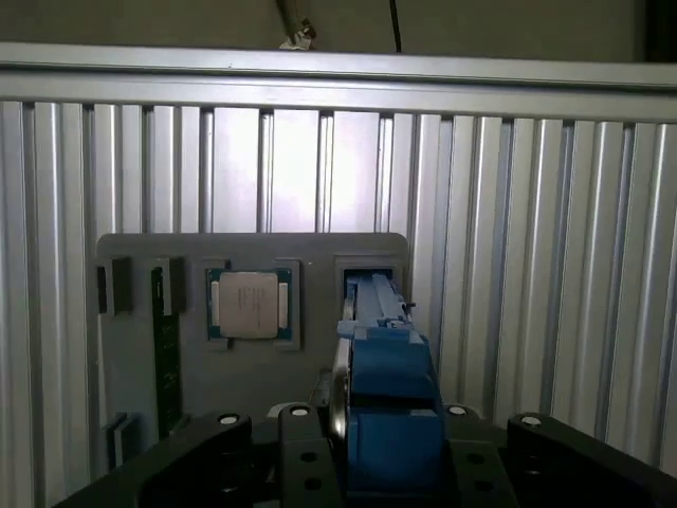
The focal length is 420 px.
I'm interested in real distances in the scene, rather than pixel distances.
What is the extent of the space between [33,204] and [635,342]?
41.9 centimetres

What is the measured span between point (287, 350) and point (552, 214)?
0.643 feet

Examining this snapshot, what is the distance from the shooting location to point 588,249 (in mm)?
278

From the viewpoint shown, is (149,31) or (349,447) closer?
(349,447)

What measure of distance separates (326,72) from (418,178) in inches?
3.51

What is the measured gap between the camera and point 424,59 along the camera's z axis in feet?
0.864

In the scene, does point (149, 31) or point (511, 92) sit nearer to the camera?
point (511, 92)

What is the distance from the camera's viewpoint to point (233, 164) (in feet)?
0.893

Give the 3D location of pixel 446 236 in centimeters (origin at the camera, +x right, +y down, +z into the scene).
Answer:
(7.1, -1.5, 27.6)

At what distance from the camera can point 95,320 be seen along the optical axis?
0.283m

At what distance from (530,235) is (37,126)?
333mm

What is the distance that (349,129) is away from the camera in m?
0.270

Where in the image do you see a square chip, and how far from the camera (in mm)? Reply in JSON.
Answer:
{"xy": [249, 306], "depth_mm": 258}

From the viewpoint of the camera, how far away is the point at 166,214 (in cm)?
27.6

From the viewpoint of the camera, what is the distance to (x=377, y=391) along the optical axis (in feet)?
0.353

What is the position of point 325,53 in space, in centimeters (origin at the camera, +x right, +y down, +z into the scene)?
(-0.9, -13.1, 26.4)

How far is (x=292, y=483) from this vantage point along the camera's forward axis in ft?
0.261
